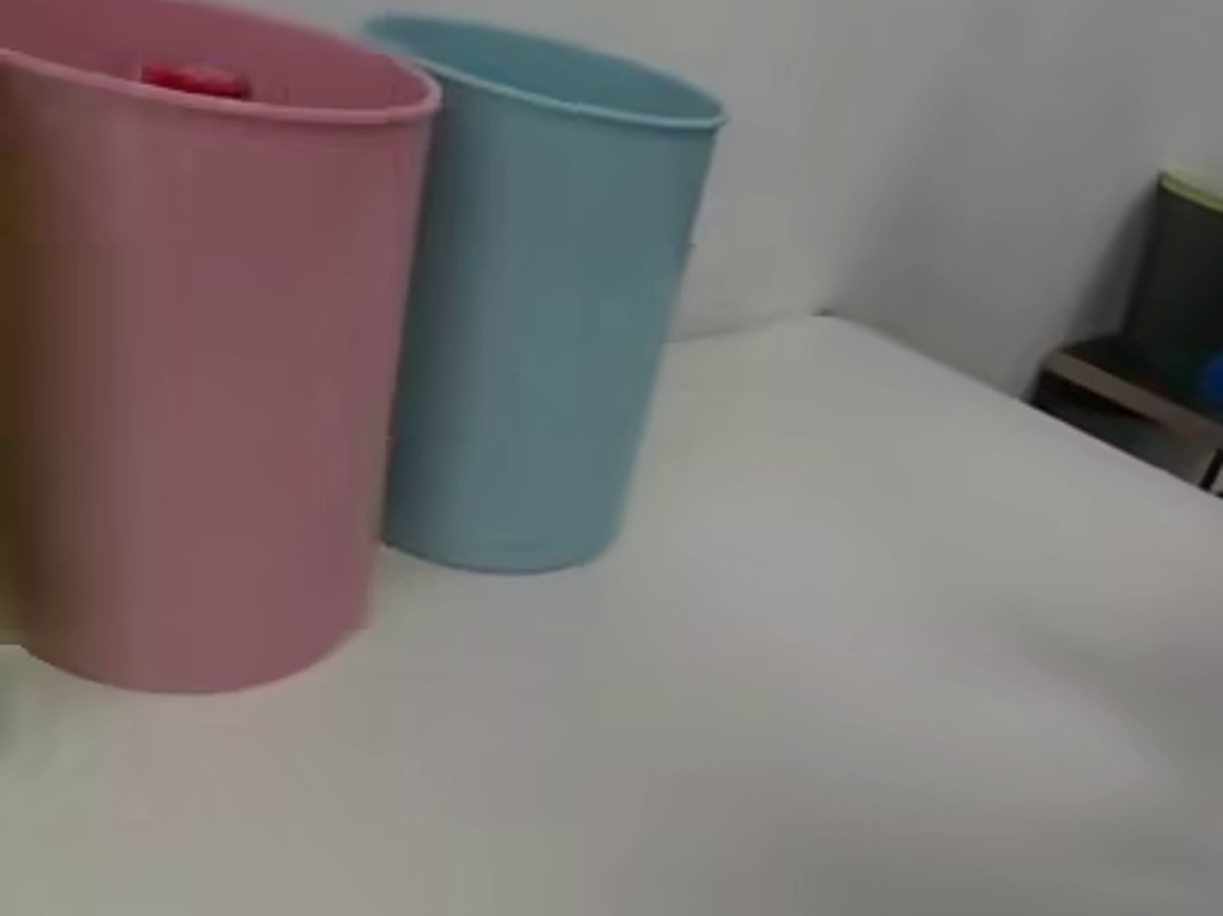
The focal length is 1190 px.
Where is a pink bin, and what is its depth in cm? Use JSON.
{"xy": [203, 351], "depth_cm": 38.7}
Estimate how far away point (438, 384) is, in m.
0.53
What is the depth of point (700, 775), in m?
0.49
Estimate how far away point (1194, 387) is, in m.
1.61
